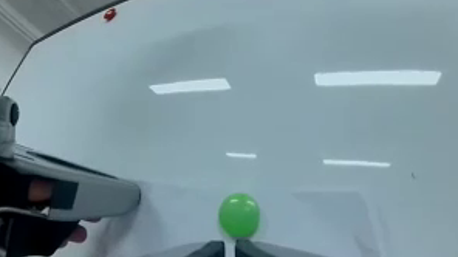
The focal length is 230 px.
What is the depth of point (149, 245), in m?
0.170
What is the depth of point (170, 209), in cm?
17.8
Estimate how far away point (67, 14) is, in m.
2.554
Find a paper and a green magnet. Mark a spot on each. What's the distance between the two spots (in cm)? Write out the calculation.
Paper: pixel (338, 228), depth ≈ 12.9 cm
Green magnet: pixel (237, 217), depth ≈ 15.1 cm
Gap across the image ≈ 6.2 cm
Depth gap = 15.1 - 12.9 = 2.2 cm
Distance = √(gap across the image² + depth gap²) = √(6.2² + 2.2²) = 6.6 cm
